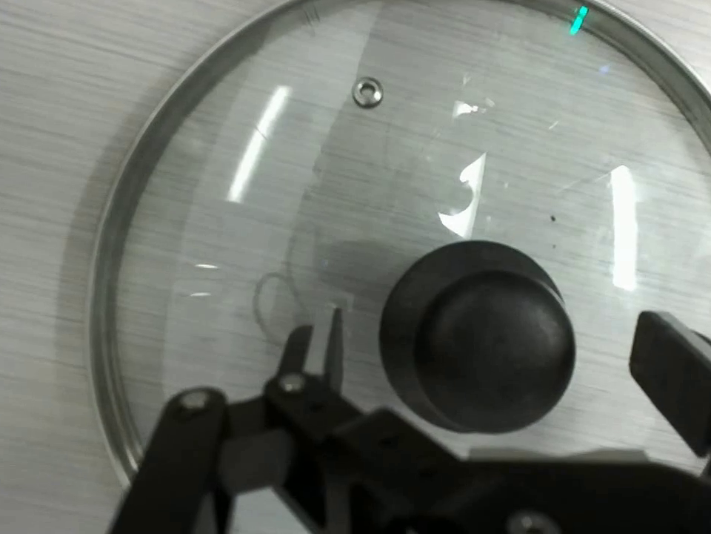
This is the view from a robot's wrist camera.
Q: Does the knob have a width larger than 0.03 m? (yes/no)
A: Yes.
Q: Estimate how far from the lens the knob is. (in m)
A: 0.160 m.
